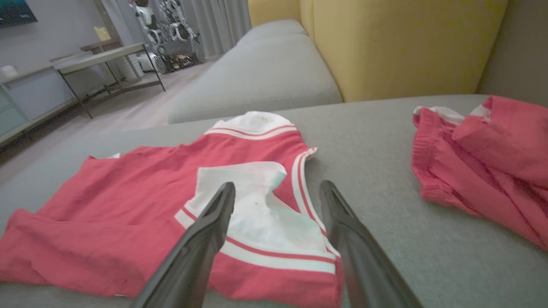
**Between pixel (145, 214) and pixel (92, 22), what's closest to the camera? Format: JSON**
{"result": "pixel (145, 214)"}

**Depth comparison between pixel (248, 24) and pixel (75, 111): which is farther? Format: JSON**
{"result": "pixel (248, 24)"}

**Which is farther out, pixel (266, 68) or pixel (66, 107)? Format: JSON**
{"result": "pixel (66, 107)"}

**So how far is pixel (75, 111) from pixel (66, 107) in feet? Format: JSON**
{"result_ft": 0.9}

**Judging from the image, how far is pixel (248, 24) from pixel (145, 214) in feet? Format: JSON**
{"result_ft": 12.3}

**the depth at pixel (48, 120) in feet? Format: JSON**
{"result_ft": 6.6}

